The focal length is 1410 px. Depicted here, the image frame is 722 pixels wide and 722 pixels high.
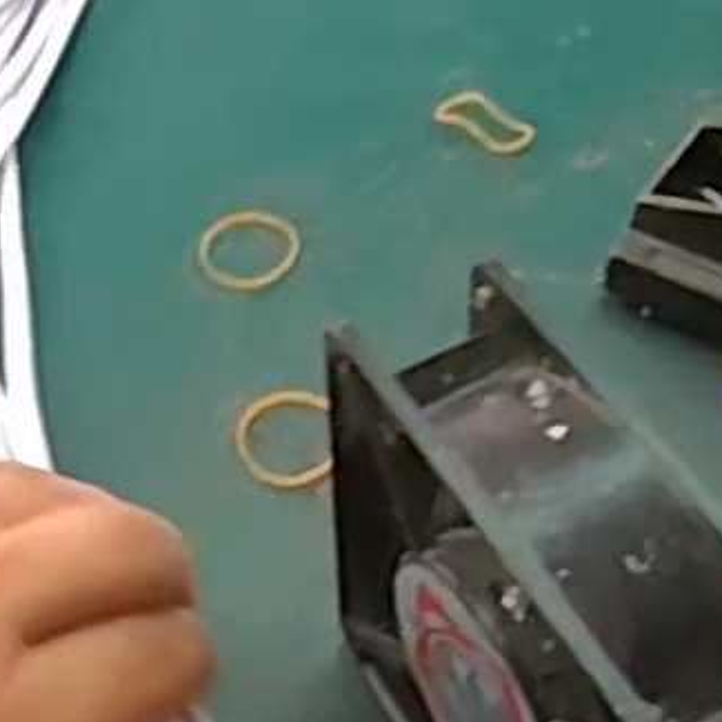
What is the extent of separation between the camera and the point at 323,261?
0.459 m

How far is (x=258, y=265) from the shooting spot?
1.493 feet

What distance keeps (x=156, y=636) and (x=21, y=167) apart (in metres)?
0.239

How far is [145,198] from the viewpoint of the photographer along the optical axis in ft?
1.541

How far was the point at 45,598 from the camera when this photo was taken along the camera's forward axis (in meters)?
0.264

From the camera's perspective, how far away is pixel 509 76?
51.9 centimetres

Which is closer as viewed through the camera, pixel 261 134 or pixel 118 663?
pixel 118 663

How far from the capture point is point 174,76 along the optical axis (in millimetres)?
515

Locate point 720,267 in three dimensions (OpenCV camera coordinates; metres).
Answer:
(0.109, -0.028, 0.421)

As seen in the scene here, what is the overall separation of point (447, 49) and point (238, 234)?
0.416ft

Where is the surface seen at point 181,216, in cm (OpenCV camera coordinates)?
(-5.9, -4.8, 46.7)

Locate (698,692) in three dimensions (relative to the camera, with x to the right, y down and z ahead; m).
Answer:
(0.056, 0.055, 0.236)

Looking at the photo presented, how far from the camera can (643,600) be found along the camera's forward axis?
237 mm

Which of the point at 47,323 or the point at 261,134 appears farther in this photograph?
the point at 261,134

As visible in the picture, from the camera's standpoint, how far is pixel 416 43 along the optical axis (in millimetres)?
534

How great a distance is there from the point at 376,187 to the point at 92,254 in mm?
98

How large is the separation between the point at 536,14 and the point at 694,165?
0.126 metres

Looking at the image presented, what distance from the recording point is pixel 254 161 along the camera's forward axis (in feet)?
1.600

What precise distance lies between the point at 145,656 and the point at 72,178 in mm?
237

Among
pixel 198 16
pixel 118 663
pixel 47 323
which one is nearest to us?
pixel 118 663

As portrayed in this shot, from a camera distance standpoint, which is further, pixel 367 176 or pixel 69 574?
pixel 367 176

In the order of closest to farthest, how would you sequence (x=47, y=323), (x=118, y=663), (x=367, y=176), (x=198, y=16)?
1. (x=118, y=663)
2. (x=47, y=323)
3. (x=367, y=176)
4. (x=198, y=16)

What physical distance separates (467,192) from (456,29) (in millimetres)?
93
